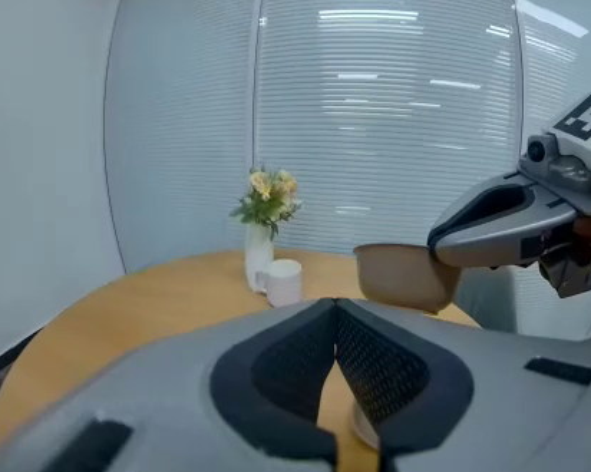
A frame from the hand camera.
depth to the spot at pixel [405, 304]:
151 millimeters
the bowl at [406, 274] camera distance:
147 millimeters
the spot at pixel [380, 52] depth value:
574 millimeters
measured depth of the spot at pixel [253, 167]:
875 millimeters
